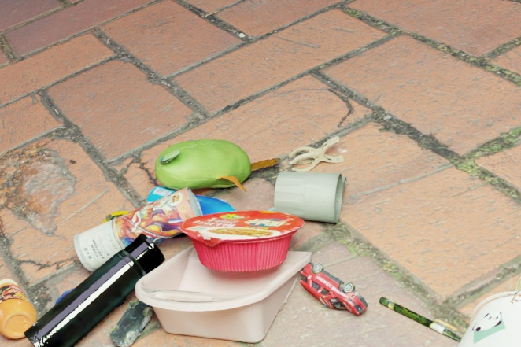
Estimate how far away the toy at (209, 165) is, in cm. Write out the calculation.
Edge pixels: (154, 162), (274, 164)
Actual size across the line of sight ≈ 22.1 cm
Apparent size = √((274 − 154)² + (164 − 162)²) = 120 px
Focal length ≈ 720 px
Distance from the camera = focal length × actual size / apparent size = 720 × 22.1 / 120 = 132.6 cm
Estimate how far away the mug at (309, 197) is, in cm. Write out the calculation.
Edge pixels: (273, 197), (343, 197)
Actual size across the line of sight ≈ 11.8 cm
Apparent size = 343 − 273 = 70 px
Distance from the camera = focal length × actual size / apparent size = 720 × 11.8 / 70 = 121.4 cm
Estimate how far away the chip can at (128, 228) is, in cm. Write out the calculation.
Edge pixels: (77, 256), (199, 203)
Actual size across the line of sight ≈ 22.6 cm
Apparent size = √((199 − 77)² + (256 − 203)²) = 133 px
Distance from the camera = focal length × actual size / apparent size = 720 × 22.6 / 133 = 122.3 cm
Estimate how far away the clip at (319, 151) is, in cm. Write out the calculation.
Edge pixels: (289, 169), (341, 155)
Actual size across the line of sight ≈ 10.1 cm
Apparent size = √((341 − 289)² + (169 − 155)²) = 54 px
Distance from the camera = focal length × actual size / apparent size = 720 × 10.1 / 54 = 134.7 cm
